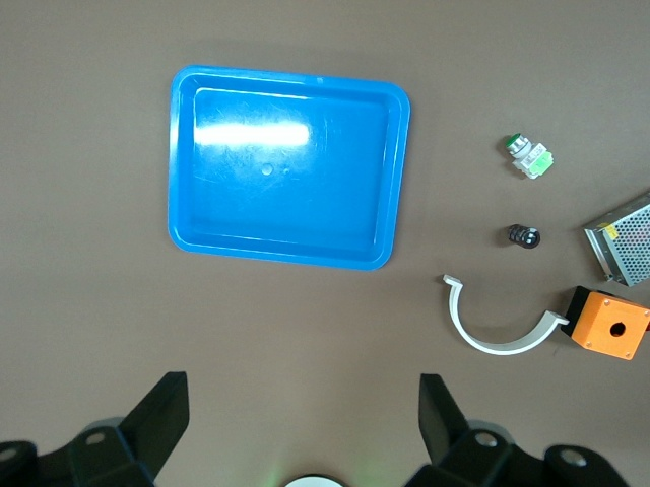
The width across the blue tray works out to 330 mm.
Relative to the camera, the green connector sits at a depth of 541 mm.
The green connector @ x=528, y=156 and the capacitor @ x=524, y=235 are 110 mm apart.
